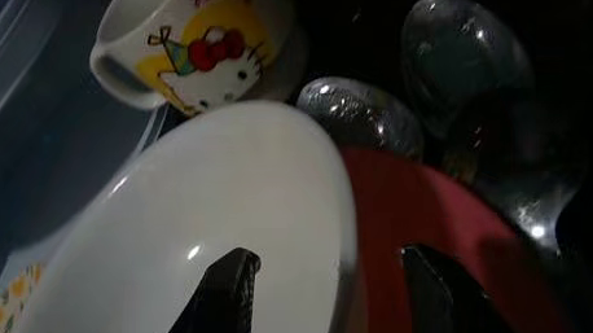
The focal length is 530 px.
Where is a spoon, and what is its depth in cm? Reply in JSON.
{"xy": [461, 53], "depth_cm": 19.1}
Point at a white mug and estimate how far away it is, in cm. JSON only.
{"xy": [200, 21], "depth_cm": 23.2}
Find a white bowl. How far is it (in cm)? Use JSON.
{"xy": [251, 176], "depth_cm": 18.5}
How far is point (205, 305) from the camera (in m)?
0.083
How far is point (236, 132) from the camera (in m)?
0.181
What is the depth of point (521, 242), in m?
0.148
